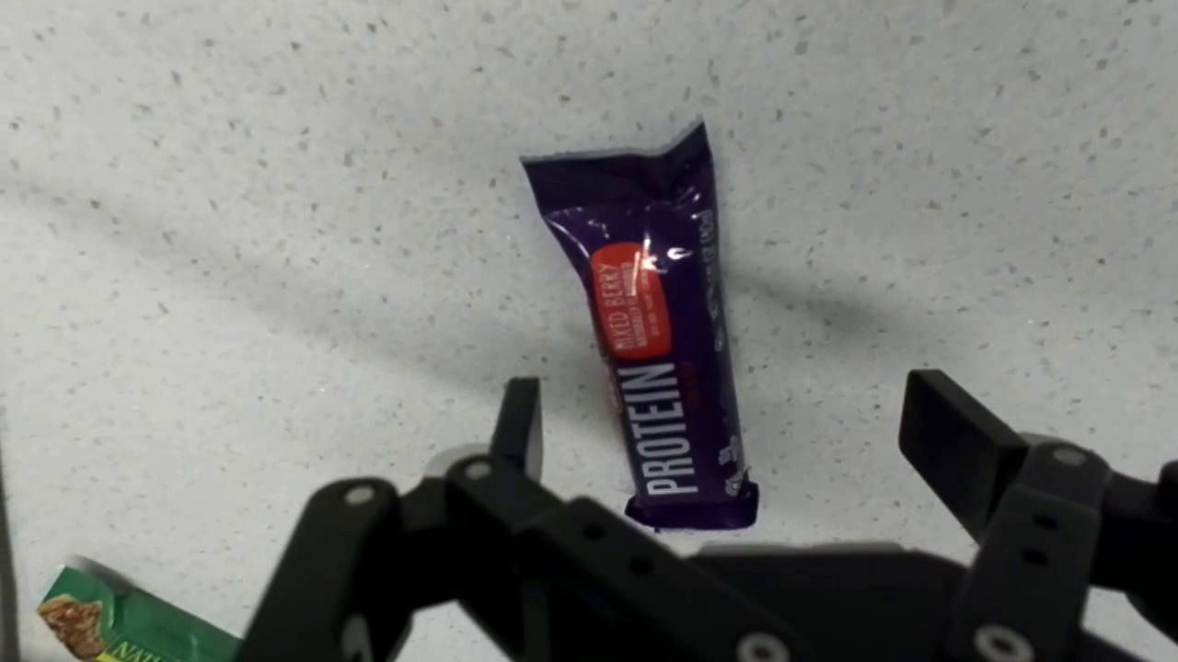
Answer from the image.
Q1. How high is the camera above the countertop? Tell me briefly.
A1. It's 7.0 inches up.

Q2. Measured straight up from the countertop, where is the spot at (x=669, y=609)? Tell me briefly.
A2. Its height is 5.2 inches.

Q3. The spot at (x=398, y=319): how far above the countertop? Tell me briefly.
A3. It's 0.0 inches up.

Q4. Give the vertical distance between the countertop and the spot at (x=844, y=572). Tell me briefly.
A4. Its height is 4.7 inches.

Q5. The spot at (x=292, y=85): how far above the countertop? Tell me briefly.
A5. Its height is 0.0 inches.

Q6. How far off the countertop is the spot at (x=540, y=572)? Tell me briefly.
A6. It's 4.8 inches up.

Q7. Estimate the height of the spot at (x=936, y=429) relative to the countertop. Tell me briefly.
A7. Its height is 2.6 inches.

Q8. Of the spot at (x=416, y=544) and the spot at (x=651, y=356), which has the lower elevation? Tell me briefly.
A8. The spot at (x=651, y=356) is lower.

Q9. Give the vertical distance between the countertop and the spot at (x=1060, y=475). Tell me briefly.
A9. Its height is 3.8 inches.

